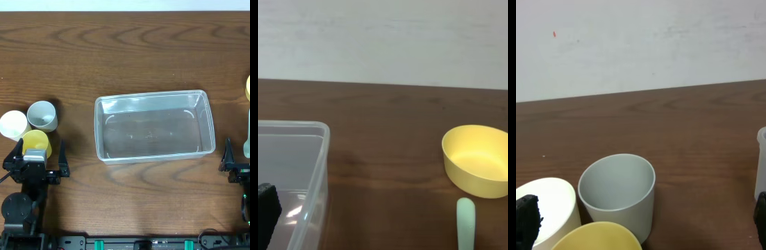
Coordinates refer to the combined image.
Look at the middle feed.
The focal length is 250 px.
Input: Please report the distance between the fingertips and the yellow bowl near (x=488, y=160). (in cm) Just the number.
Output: 32.3
